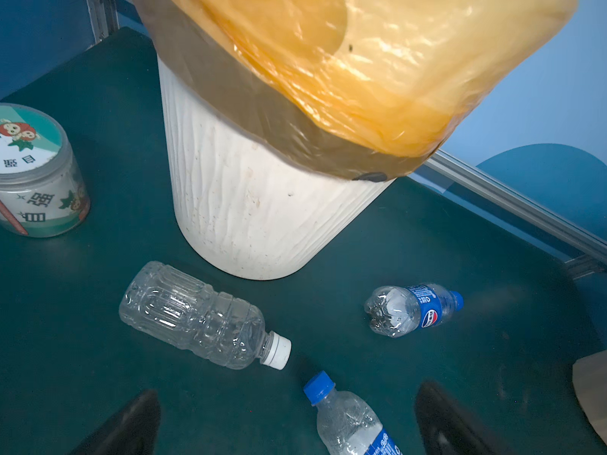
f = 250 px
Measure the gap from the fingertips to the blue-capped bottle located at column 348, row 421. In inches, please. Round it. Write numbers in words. Seven inches.
